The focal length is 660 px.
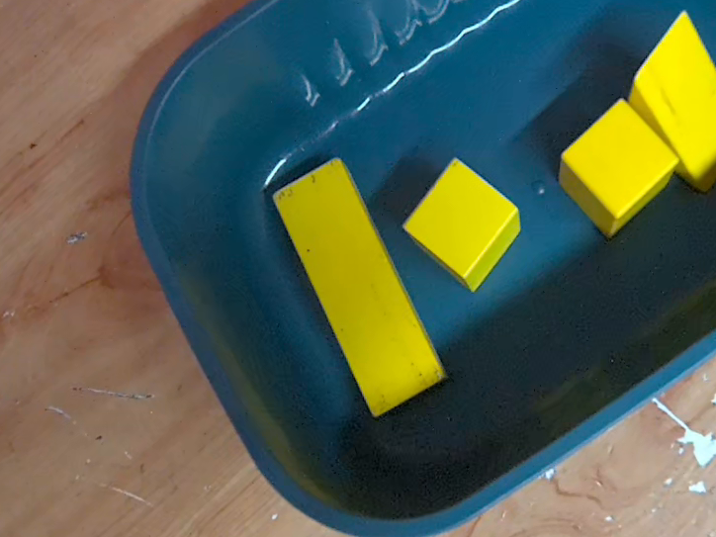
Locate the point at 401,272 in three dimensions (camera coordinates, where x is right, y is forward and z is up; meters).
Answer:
(0.019, 0.262, -0.002)

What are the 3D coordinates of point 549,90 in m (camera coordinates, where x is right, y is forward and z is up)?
(0.077, 0.261, 0.066)

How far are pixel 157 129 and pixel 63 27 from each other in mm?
131

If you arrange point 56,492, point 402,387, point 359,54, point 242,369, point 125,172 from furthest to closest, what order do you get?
1. point 125,172
2. point 56,492
3. point 359,54
4. point 402,387
5. point 242,369

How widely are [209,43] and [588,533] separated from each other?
20.4 cm

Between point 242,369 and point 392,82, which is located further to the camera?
point 392,82

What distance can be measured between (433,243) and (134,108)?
6.04 inches

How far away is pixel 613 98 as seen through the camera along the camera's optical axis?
0.830 feet

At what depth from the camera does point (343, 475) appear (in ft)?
0.750

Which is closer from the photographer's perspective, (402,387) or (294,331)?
(402,387)

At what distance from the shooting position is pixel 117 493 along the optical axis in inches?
10.98

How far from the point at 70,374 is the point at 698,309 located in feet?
0.822

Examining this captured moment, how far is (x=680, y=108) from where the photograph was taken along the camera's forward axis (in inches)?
8.80

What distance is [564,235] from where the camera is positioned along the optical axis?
0.814ft

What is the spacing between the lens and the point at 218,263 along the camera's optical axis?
0.246m

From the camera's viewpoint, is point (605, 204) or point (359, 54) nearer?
point (605, 204)

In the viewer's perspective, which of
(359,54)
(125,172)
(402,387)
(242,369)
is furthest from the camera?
(125,172)

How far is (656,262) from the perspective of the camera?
237 mm

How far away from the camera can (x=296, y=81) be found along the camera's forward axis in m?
0.258

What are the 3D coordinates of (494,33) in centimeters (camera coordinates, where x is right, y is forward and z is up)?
(5.7, 27.2, 8.9)

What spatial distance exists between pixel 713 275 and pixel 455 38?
135 mm

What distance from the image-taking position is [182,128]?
0.778 ft

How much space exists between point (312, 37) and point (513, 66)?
0.263 ft
